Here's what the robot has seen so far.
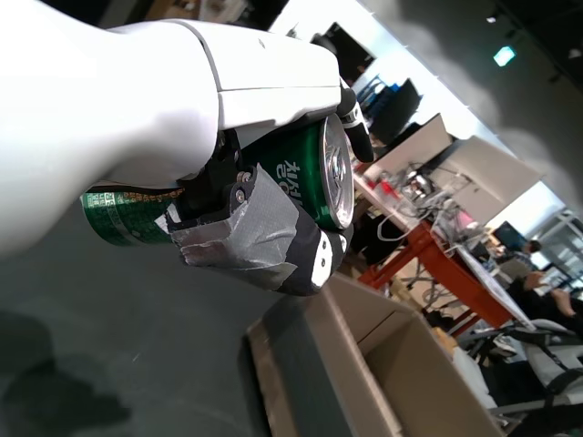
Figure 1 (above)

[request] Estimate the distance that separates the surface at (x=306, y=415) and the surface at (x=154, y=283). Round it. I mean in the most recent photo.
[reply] 16 centimetres
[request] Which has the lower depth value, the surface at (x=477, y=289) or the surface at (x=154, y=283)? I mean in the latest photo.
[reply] the surface at (x=154, y=283)
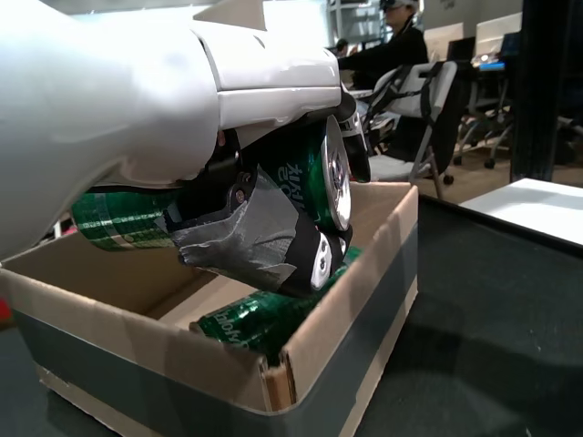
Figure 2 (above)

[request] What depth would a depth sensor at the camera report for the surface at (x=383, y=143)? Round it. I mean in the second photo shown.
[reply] 202 centimetres
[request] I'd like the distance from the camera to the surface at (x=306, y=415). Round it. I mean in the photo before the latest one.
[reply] 25 centimetres
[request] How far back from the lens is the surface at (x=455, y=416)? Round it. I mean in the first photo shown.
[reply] 35 centimetres
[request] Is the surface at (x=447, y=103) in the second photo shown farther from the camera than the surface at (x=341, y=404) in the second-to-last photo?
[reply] yep
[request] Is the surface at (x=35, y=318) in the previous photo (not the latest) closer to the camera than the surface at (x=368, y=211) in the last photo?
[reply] yep
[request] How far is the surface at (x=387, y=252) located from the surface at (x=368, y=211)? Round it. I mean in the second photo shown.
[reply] 8 centimetres
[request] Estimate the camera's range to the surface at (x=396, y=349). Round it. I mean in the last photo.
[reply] 24 centimetres
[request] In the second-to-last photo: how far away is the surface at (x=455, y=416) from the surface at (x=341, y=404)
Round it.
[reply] 19 centimetres
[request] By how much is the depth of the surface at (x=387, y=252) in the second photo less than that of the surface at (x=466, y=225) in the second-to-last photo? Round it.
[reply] 143 centimetres
